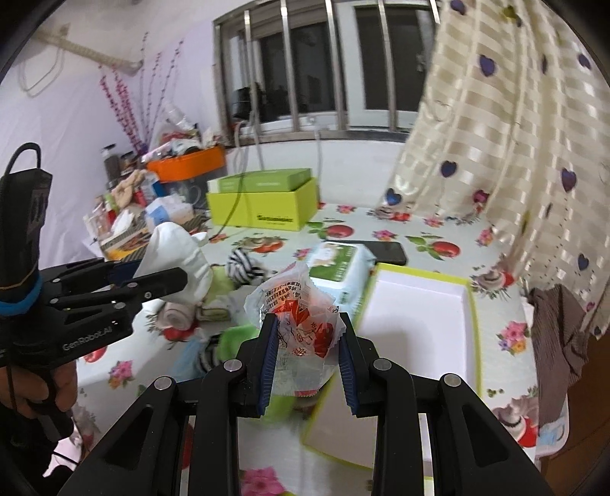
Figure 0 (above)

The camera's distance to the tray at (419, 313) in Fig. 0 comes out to 0.299m.
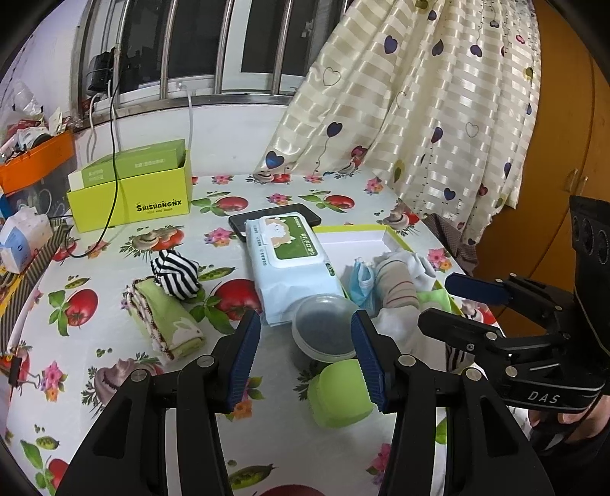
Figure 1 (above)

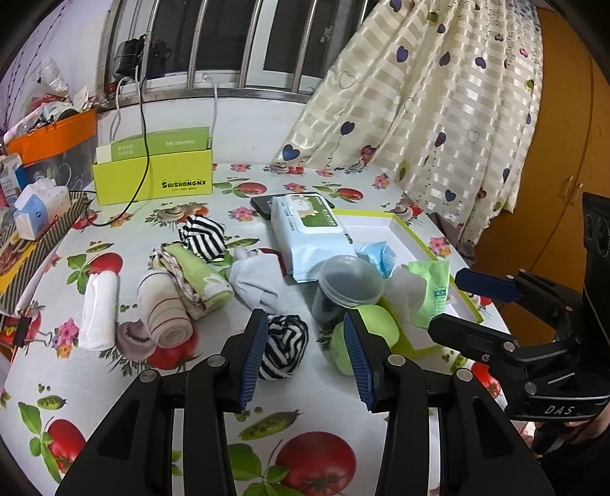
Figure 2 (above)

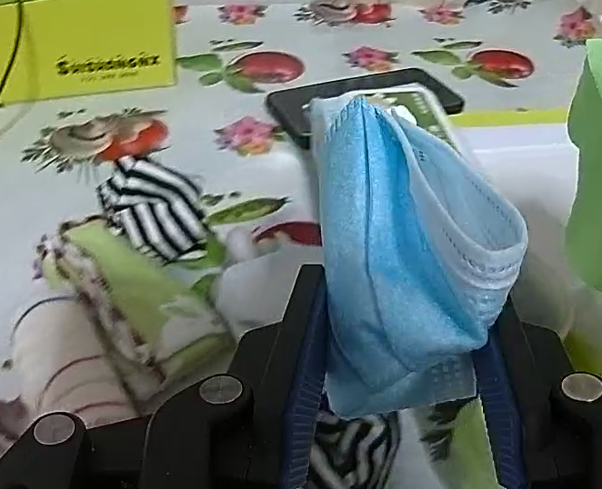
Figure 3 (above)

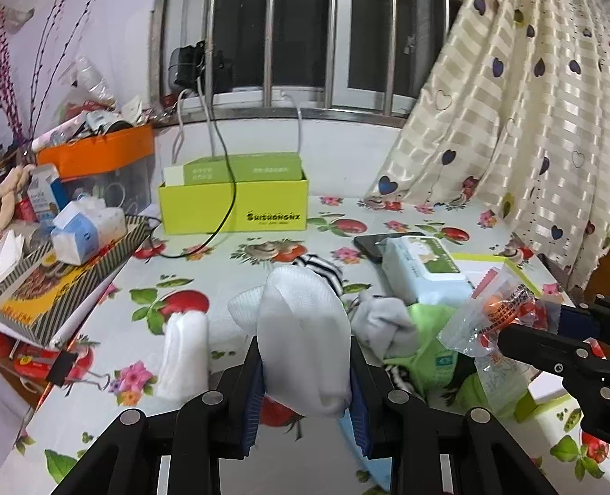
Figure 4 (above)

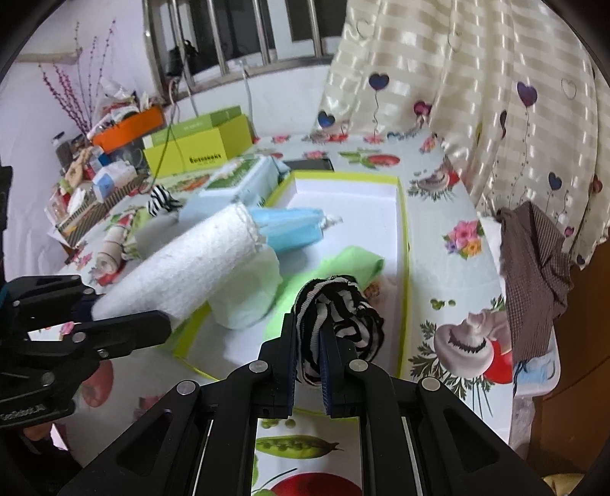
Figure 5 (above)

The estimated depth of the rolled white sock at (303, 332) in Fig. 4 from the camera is 0.097m.
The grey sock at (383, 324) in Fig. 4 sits 0.243m from the camera.
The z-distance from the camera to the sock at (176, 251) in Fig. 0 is 0.167m.
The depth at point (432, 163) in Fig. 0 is 0.453m.
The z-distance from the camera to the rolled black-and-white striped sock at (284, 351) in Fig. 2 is 0.201m.
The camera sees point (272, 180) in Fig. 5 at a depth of 0.293m.
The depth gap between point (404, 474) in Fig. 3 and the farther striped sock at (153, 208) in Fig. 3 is 0.054m.
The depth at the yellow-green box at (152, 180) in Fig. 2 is 0.382m.
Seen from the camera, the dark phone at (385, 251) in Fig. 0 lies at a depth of 0.430m.
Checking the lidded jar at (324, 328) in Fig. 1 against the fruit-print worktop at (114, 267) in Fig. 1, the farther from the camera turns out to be the fruit-print worktop.
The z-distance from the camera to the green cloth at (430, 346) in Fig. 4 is 0.223m.
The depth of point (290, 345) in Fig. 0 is 0.119m.
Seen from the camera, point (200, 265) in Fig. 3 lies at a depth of 0.333m.
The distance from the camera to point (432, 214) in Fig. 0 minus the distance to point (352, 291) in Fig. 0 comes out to 0.270m.
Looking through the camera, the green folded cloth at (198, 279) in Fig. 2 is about 0.238m away.
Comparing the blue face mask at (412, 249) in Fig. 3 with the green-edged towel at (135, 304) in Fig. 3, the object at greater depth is the green-edged towel.
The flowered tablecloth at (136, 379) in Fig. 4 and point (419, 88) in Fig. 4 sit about 0.855m from each other.
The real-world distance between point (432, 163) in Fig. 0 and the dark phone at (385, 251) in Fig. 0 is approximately 0.254m.
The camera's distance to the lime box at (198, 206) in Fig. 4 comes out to 0.468m.
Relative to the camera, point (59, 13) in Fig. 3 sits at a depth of 0.411m.
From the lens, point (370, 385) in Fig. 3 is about 0.111m away.
